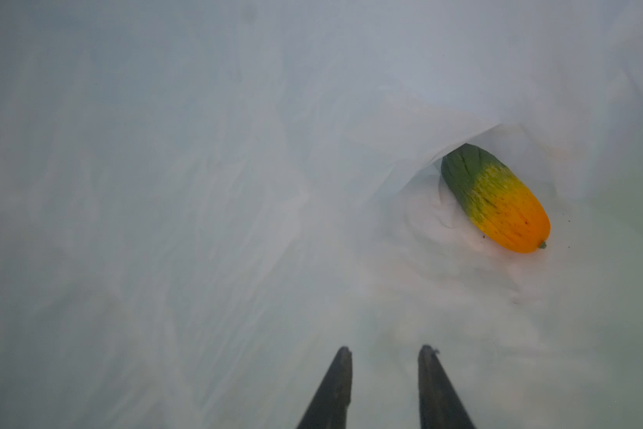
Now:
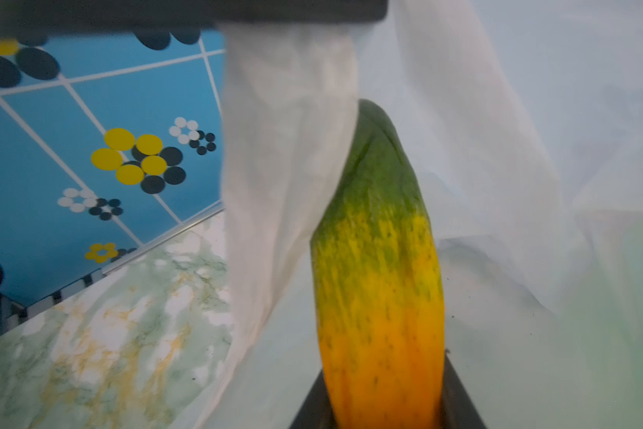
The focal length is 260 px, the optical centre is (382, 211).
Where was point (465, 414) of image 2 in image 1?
on the gripper
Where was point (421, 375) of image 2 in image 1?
moved
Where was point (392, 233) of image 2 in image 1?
moved
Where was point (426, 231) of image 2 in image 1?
moved
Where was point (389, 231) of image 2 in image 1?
moved
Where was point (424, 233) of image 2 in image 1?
moved
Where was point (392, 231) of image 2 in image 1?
moved
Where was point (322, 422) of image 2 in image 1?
on the gripper
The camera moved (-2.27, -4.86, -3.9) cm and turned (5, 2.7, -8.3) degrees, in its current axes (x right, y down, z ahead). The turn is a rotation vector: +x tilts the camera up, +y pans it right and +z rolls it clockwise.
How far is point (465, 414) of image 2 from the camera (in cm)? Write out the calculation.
Same point in image 1: it moves with the camera, so can't triangulate
Depth ≈ 6.3 cm
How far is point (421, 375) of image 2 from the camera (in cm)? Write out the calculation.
Same point in image 1: it moved, so can't triangulate
Depth ≈ 6.5 cm
